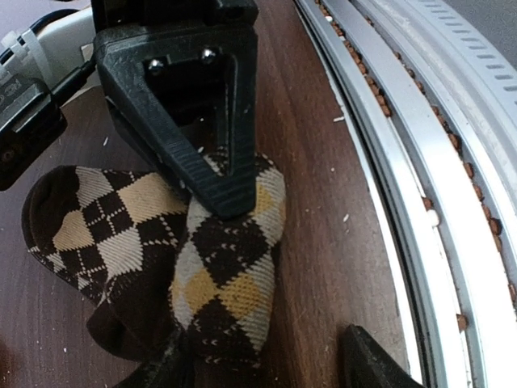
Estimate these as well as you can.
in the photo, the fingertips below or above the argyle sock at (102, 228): below
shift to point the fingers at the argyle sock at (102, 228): left by 10.2 centimeters, up by 1.1 centimeters
